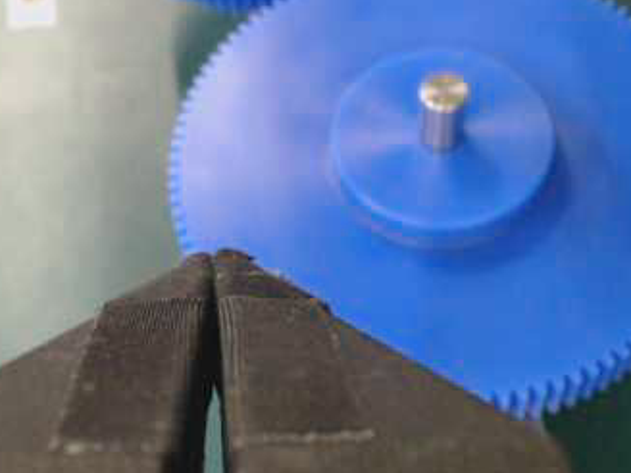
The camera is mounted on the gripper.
> Let me know the depth of the point at x=174, y=262. I need it in cm.
The camera is 39.7 cm from the point at x=174, y=262.
> Is the point at x=601, y=106 less than 28 cm from the camera?
No.
> What's the range from the camera to the point at x=608, y=74, in cm?
36.0 cm, roughly.
> Give me the direct distance from the point at x=295, y=268 to the point at x=62, y=164. I need it in cm.
About 12.3 cm.
